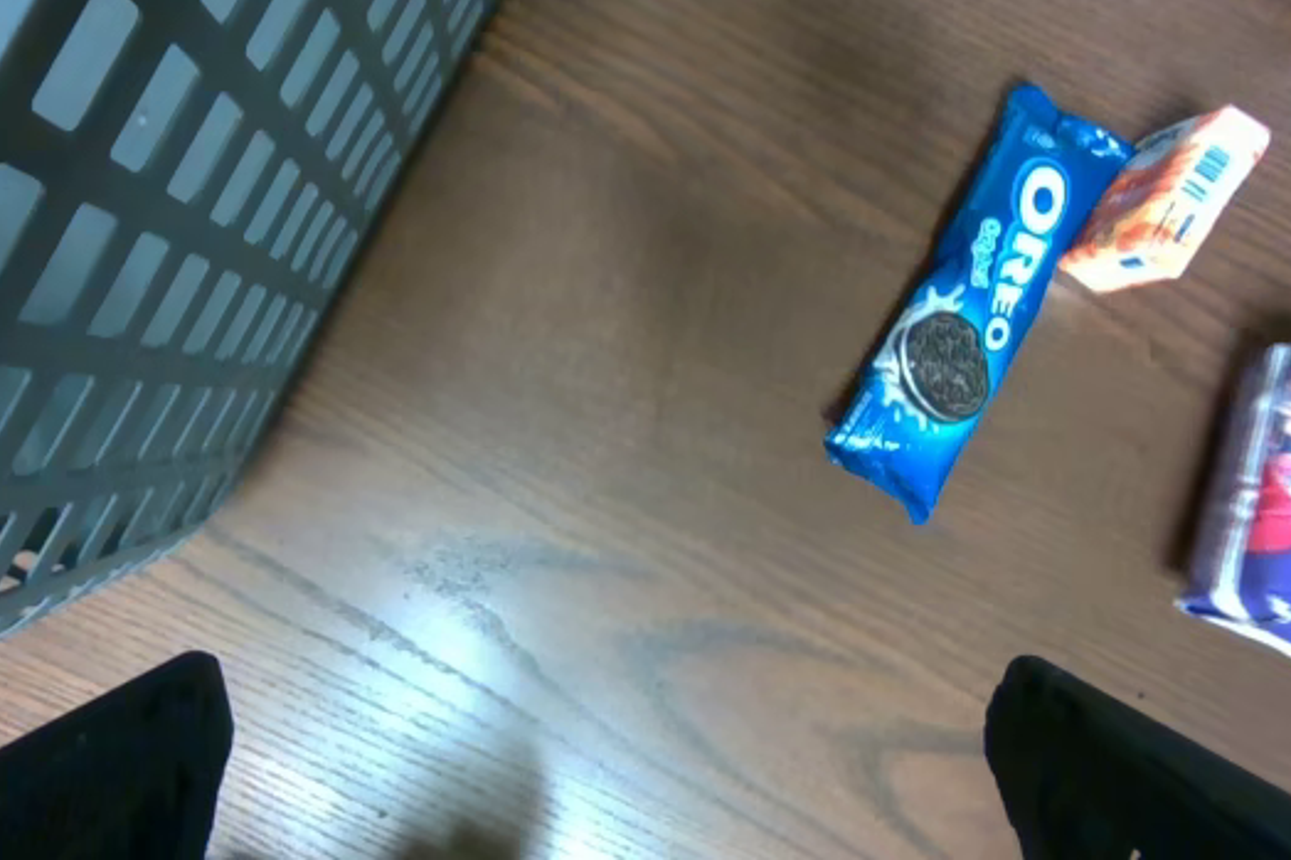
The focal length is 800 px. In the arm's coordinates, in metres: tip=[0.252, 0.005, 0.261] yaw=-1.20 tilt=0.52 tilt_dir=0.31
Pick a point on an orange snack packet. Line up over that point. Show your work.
Orange snack packet: at (1149, 227)
Going straight down, the gripper lands at: (580, 531)
Offset right in the picture ≈ 0.230 m
Offset up in the picture ≈ 0.127 m
Picture right, in the arm's axes = (cos(yaw), sin(yaw)) = (cos(-1.20), sin(-1.20)) = (0.362, -0.932)
Picture up, in the arm's axes = (-sin(yaw), cos(yaw)) = (0.932, 0.362)
Move = offset right * picture right + offset up * picture up = 0.230 * (0.362, -0.932) + 0.127 * (0.932, 0.362) = (0.202, -0.168) m
Target = tip + move = (0.252, 0.005) + (0.202, -0.168) = (0.454, -0.163) m
Length of the move = sqrt(0.202^2 + (-0.168)^2) = 0.263 m
Lined up before the move (within 0.02 m)? 0.263 >= 0.02, so no
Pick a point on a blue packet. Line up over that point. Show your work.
Blue packet: at (1055, 158)
Going straight down, the gripper lands at: (580, 531)
Offset right in the picture ≈ 0.210 m
Offset up in the picture ≈ 0.167 m
Picture right, in the arm's axes = (cos(yaw), sin(yaw)) = (cos(-1.20), sin(-1.20)) = (0.362, -0.932)
Picture up, in the arm's axes = (-sin(yaw), cos(yaw)) = (0.932, 0.362)
Move = offset right * picture right + offset up * picture up = 0.210 * (0.362, -0.932) + 0.167 * (0.932, 0.362) = (0.232, -0.135) m
Target = tip + move = (0.252, 0.005) + (0.232, -0.135) = (0.484, -0.130) m
Length of the move = sqrt(0.232^2 + (-0.135)^2) = 0.268 m
Lined up before the move (within 0.02 m)? 0.268 >= 0.02, so no
